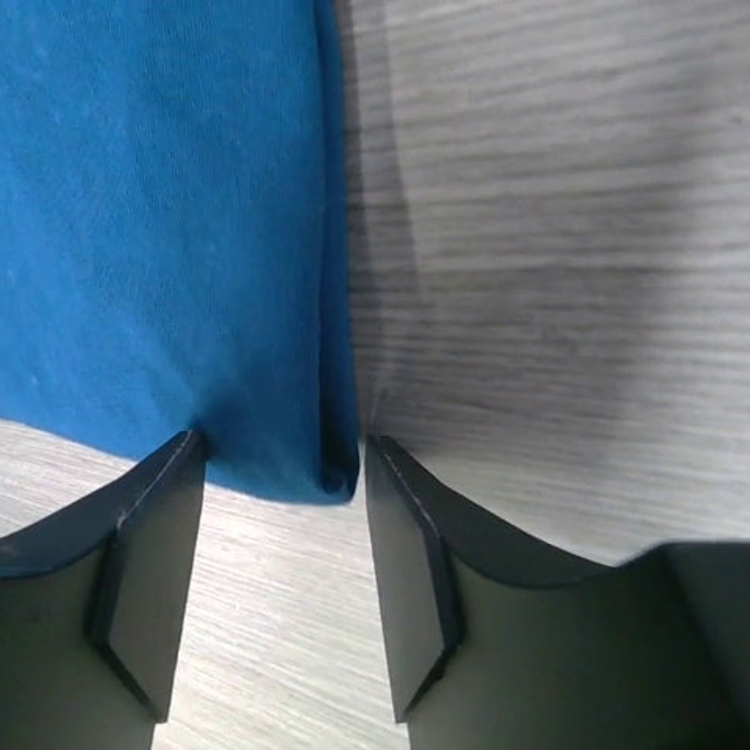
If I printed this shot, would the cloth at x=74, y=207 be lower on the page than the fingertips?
No.
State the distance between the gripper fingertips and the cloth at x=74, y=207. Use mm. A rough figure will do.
Looks like 77 mm.
